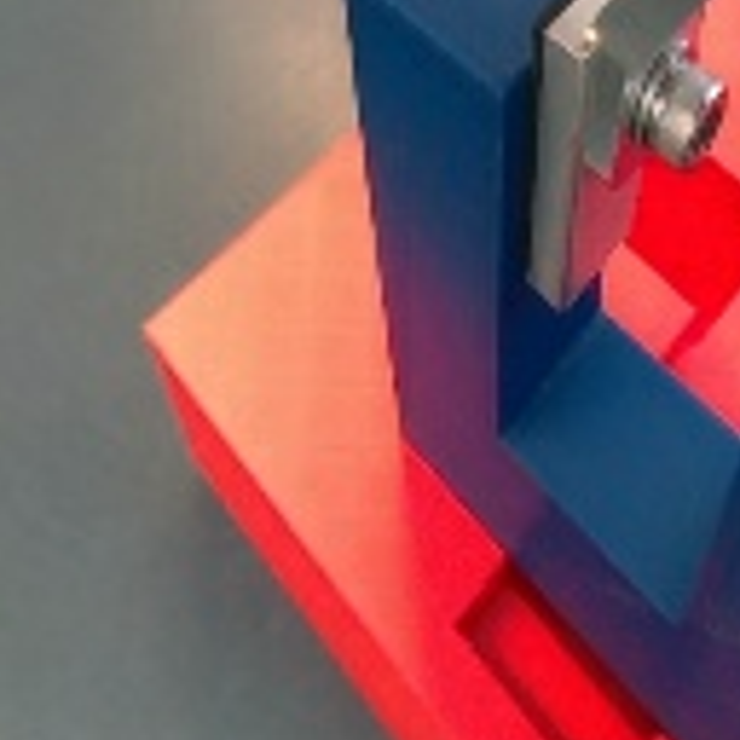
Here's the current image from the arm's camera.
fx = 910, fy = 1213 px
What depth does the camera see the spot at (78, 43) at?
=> Its depth is about 35.1 cm.
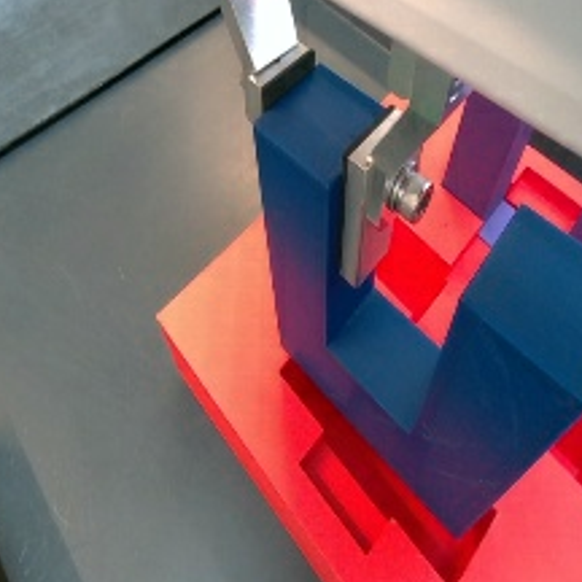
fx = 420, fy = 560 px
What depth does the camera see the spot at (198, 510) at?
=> Its depth is about 23.1 cm.
